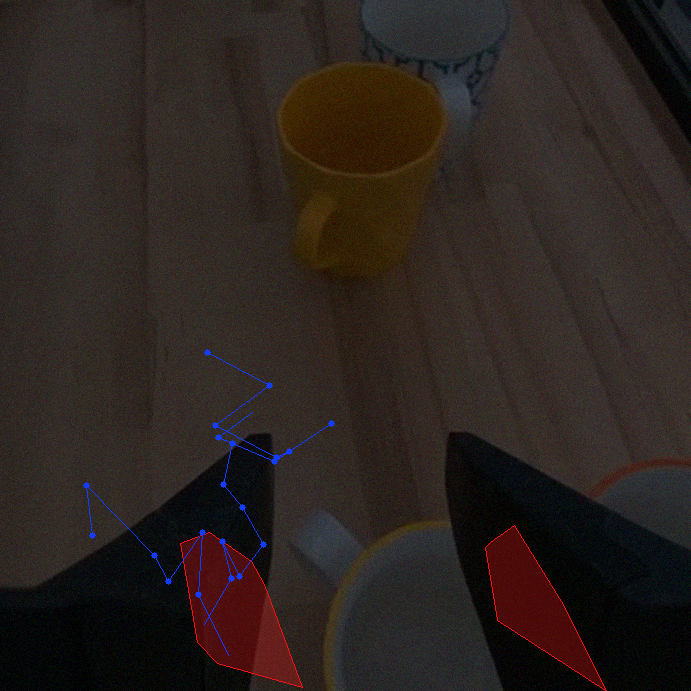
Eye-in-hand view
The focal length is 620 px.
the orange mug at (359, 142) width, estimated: 8 centimeters
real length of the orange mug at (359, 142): 12 centimeters
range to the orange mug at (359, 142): 38 centimeters
